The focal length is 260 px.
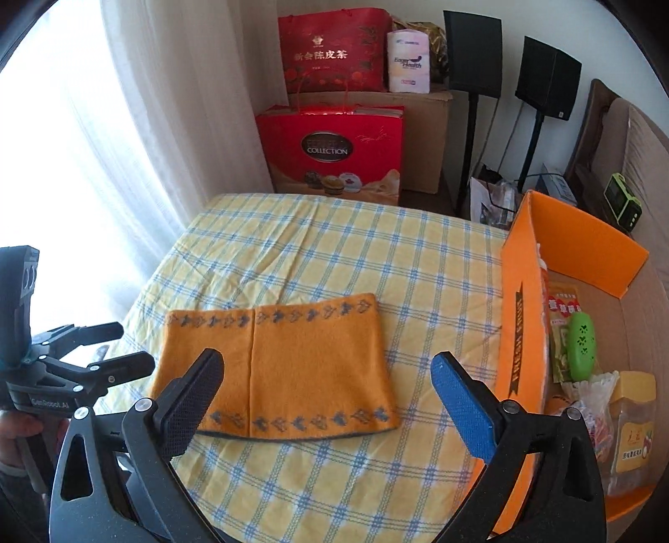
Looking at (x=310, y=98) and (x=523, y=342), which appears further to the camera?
(x=310, y=98)

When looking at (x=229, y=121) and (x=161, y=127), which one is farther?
(x=229, y=121)

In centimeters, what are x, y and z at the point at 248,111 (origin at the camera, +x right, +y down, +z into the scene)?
(-14.5, -30.3, 38.2)

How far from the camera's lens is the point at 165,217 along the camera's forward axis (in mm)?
370

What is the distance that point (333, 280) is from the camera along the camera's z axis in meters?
0.268

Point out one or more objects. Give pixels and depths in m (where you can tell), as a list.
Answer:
- orange cardboard box (519,334): 0.157 m
- green case (582,347)
- jar (631,430)
- brown carton (422,125): 0.472 m

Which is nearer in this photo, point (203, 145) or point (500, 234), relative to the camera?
point (500, 234)

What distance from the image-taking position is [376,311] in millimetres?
228

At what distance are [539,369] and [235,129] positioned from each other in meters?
0.528

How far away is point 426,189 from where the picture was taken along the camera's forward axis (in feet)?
1.998

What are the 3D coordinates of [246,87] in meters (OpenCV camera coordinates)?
(-0.145, -0.337, 0.349)

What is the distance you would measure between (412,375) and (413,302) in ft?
0.241

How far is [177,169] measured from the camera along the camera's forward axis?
1.061ft

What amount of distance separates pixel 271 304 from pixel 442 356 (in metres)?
0.190

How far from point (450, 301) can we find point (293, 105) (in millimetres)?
551

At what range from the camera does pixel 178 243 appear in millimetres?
341

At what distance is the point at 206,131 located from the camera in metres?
0.368

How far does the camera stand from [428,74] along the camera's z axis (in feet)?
1.328
